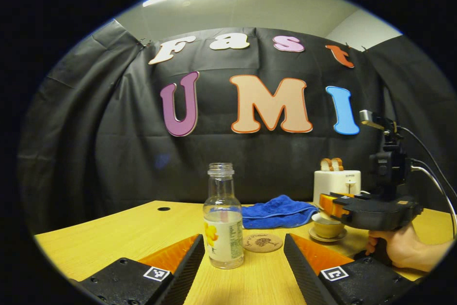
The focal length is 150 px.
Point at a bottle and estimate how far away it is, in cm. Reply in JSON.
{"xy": [222, 204], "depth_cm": 21.7}
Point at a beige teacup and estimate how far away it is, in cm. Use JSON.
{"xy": [327, 226], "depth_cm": 26.8}
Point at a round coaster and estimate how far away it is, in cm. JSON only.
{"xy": [260, 242], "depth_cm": 31.6}
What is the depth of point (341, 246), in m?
0.248
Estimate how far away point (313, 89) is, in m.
0.609
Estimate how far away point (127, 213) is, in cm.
48.5
